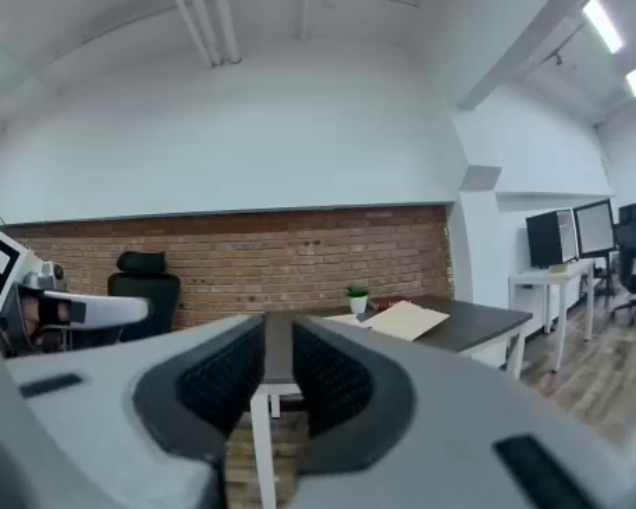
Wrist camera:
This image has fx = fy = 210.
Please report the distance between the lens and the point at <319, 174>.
Maybe 132 cm.
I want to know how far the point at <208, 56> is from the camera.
About 109 cm.
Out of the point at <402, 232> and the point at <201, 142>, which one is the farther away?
The point at <402, 232> is farther.
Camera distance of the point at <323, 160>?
The point at <323, 160> sits about 133 cm away.
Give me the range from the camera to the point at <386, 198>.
Maybe 139 cm.
